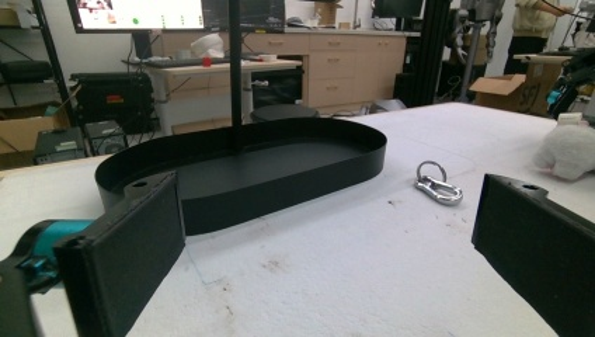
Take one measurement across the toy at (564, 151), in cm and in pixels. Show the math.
True size ≈ 5.3 cm
Endpoints: (564, 125), (564, 177)
Size in the image = 177 − 125 = 52 px
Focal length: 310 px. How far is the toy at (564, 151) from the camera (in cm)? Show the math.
Depth = focal length × true size ÷ size in the image = 310 × 5.3 ÷ 52 = 31.6 cm
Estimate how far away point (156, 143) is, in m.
0.32
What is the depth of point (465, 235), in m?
0.23
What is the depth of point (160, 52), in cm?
164.5
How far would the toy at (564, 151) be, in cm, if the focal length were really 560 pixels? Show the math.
Depth = focal length × true size ÷ size in the image = 560 × 5.3 ÷ 52 = 57.1 cm
